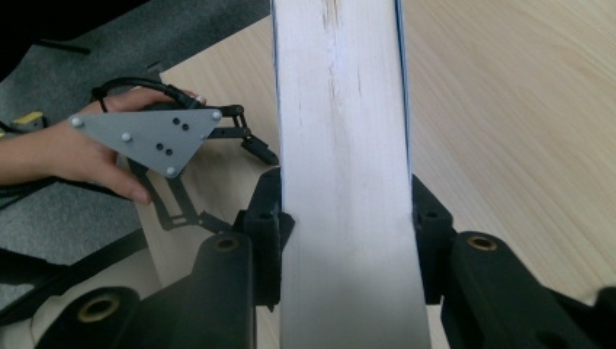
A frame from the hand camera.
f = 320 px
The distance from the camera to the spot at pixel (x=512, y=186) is 30 cm.
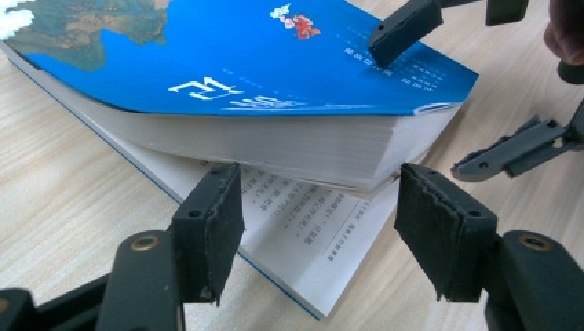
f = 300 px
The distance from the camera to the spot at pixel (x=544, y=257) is 6 cm.
